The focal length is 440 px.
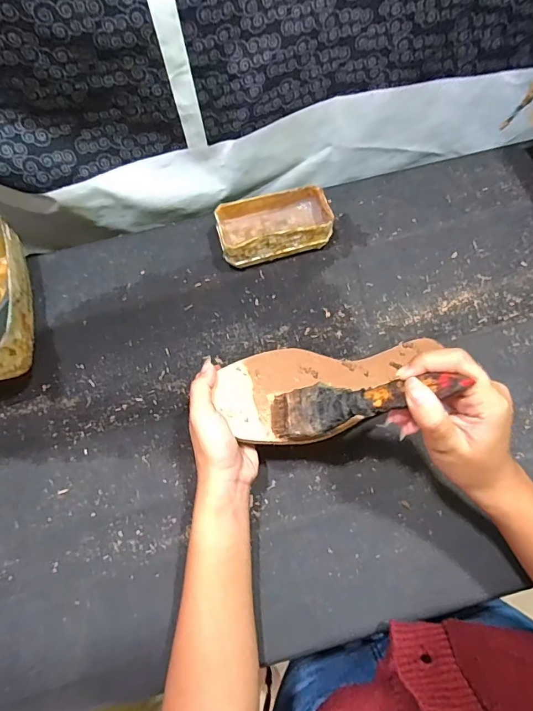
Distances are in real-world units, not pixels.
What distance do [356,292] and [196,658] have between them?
0.384 meters

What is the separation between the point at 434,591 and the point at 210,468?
215 millimetres

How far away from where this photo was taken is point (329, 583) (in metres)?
0.373

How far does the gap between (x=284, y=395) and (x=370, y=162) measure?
63.0cm

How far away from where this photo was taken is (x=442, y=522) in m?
0.388

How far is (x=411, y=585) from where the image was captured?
0.370 metres

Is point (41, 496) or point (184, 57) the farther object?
point (184, 57)

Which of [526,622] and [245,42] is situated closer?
[526,622]

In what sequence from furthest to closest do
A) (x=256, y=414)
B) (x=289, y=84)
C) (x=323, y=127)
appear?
(x=323, y=127) → (x=289, y=84) → (x=256, y=414)

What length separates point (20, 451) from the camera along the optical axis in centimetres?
44.4

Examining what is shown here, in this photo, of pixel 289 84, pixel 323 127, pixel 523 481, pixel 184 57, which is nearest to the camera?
pixel 523 481

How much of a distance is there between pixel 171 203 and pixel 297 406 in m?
0.503

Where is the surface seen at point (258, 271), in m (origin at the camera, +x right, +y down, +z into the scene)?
(-0.009, -0.097, 0.508)

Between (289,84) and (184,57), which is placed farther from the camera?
(289,84)

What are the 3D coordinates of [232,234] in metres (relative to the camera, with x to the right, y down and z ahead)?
(-0.040, -0.143, 0.517)

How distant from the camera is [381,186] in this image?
1.795ft

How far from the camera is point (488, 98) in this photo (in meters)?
0.723

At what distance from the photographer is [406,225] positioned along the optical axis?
1.721ft

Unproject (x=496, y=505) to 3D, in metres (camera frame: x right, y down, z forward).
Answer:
(0.154, 0.101, 0.296)

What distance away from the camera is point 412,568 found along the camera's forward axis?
1.230 ft

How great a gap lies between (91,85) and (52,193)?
0.162 m

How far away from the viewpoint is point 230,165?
2.306ft

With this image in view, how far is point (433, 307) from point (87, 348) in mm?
400
